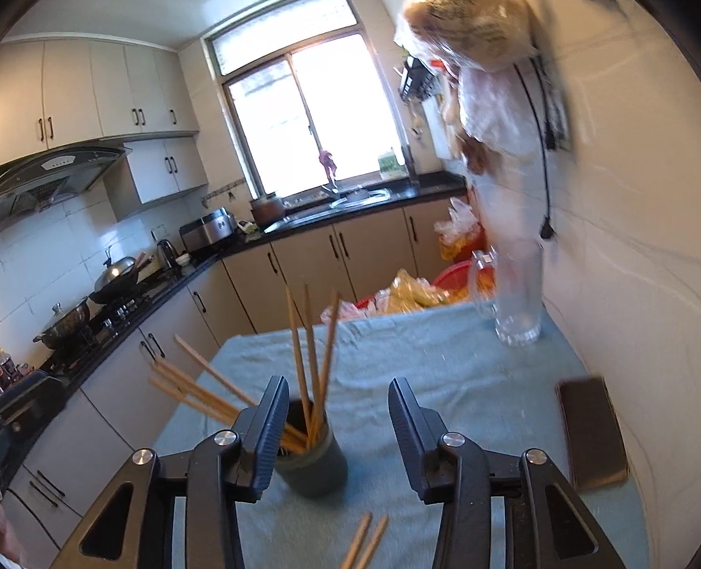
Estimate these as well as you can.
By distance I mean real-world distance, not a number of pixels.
Measured point to point, pixel (x=509, y=433) and pixel (x=323, y=517) are 233 millimetres apart.
Weighing pixel (x=509, y=433) against pixel (x=430, y=519) for camera distance, the nearer is pixel (x=430, y=519).
For pixel (x=323, y=517) versus pixel (x=160, y=422), closer to the camera is pixel (x=323, y=517).
Straight-line distance, pixel (x=317, y=249) to pixel (x=94, y=351): 1186 millimetres.
The distance from the camera to pixel (x=317, y=249) is 1519 millimetres.
Pixel (x=160, y=173) lies at a distance from pixel (x=160, y=422) of about 1467 millimetres.
From the viewpoint, pixel (x=160, y=173) is farther than pixel (x=94, y=351) by approximately 700 millimetres.
